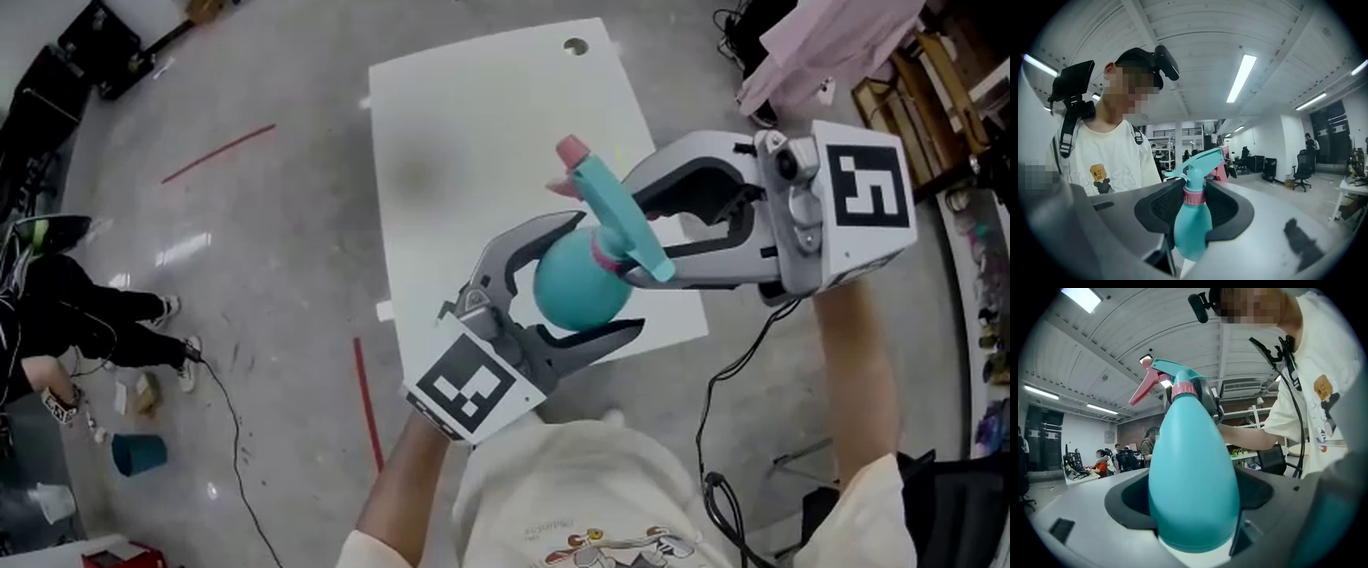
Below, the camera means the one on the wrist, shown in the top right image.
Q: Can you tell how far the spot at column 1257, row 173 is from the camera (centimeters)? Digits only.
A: 280.5
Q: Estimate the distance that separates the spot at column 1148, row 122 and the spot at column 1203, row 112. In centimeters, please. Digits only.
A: 277.1
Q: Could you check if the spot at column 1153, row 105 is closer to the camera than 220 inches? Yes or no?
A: Yes.
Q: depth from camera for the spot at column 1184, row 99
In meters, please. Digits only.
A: 2.393
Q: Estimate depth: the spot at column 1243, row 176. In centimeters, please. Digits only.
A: 286.5
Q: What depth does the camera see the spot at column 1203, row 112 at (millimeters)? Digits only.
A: 3372
